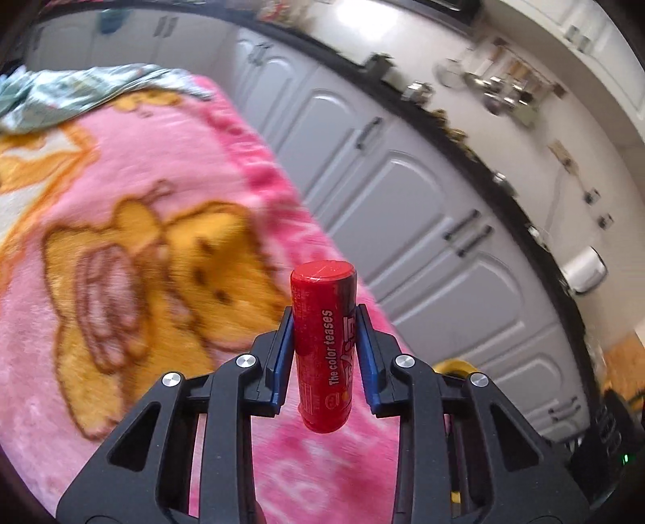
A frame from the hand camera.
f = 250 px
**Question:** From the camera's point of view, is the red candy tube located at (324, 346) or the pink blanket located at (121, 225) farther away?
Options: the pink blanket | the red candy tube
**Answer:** the pink blanket

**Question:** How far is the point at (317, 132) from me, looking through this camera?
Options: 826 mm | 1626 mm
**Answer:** 826 mm

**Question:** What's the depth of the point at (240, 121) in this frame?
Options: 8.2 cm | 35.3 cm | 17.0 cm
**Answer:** 35.3 cm

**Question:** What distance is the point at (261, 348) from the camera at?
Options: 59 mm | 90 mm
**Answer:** 90 mm

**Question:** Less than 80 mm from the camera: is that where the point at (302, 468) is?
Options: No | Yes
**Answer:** No

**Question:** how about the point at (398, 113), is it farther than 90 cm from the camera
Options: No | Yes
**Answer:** No

